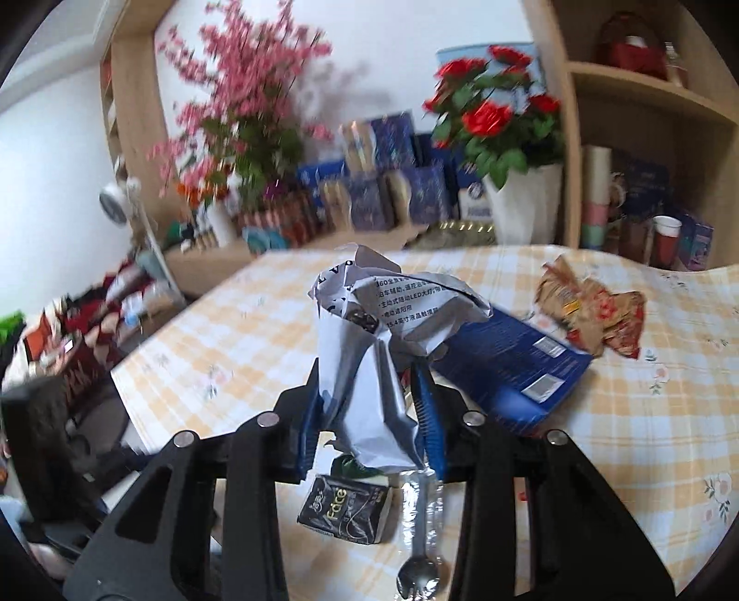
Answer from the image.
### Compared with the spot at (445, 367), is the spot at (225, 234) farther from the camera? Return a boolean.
true

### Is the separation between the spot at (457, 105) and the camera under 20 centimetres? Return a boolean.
false

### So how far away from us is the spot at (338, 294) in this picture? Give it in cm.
10.6 centimetres or so.

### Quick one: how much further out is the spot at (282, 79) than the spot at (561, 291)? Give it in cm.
Roughly 51.3 centimetres farther from the camera.

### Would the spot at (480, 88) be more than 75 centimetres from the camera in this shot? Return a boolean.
false

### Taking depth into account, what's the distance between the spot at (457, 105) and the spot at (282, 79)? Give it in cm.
I get 80.0 centimetres.

